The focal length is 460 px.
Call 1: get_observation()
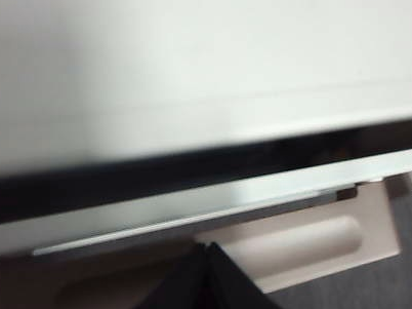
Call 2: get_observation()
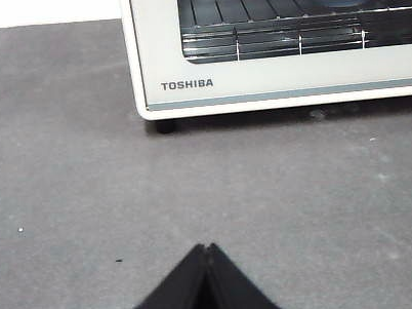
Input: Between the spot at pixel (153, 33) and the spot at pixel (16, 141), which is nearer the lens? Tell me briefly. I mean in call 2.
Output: The spot at pixel (153, 33), by the look of it.
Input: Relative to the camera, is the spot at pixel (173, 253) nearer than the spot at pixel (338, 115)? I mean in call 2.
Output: yes
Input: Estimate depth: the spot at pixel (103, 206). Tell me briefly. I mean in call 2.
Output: Estimated at 334 mm.
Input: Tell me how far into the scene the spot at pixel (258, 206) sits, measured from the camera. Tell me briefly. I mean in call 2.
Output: 323 mm, roughly.
